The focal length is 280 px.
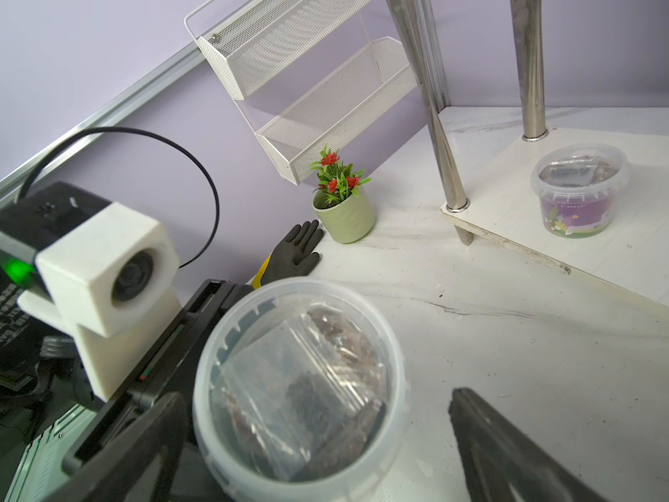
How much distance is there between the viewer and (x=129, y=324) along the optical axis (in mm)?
96

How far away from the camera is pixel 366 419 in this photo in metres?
0.083

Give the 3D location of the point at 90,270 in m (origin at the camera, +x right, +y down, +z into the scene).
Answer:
(-0.071, 0.005, 0.076)

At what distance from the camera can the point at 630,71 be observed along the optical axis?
47.8 cm

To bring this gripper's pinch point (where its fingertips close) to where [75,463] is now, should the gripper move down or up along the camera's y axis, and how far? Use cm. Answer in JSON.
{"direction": "down", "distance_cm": 2.9}

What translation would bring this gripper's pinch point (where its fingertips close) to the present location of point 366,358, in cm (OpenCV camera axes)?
(1.7, -1.5, 0.1)

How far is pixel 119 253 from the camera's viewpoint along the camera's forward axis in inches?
3.30

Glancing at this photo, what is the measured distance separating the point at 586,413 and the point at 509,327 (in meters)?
0.092

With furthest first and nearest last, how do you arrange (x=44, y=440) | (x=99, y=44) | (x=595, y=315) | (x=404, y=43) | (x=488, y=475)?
(x=44, y=440) → (x=99, y=44) → (x=595, y=315) → (x=404, y=43) → (x=488, y=475)

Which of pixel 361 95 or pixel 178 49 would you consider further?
pixel 361 95

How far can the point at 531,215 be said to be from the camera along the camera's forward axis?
0.349 m

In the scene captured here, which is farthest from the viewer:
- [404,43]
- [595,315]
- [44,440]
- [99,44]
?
[44,440]

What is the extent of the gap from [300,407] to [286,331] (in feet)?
0.083

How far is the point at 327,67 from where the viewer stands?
23.62 inches

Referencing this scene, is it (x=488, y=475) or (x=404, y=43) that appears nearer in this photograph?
(x=488, y=475)

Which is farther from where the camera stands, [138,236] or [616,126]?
[616,126]

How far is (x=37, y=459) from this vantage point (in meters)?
0.575

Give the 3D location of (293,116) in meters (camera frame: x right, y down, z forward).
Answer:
(-0.090, -0.269, 0.589)

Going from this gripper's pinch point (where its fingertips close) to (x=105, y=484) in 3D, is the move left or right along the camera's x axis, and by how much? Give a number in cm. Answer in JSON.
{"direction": "left", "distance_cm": 4.5}

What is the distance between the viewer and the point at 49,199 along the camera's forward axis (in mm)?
82

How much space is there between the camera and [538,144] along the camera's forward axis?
0.417 m

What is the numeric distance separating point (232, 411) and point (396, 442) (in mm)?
49

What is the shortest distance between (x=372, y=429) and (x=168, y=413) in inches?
2.45

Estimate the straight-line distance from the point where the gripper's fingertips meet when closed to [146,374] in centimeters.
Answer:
9.0

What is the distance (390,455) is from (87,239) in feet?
0.347

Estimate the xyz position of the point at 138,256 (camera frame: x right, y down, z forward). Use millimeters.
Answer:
(-69, 2, 94)

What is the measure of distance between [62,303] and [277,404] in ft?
0.235
